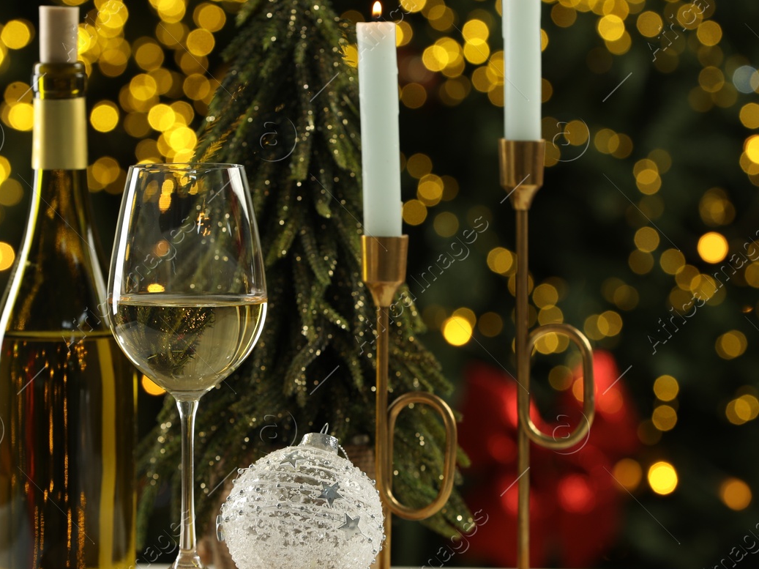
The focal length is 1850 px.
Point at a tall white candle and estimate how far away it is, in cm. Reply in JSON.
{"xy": [379, 127], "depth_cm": 100.3}
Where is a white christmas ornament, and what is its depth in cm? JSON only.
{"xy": [303, 521], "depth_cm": 94.6}
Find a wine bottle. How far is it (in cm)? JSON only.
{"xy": [59, 363], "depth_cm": 106.5}
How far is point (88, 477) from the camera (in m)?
1.05
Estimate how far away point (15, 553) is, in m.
1.05
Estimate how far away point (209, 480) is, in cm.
109.3
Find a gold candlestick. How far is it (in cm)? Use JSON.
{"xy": [522, 192], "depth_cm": 108.5}
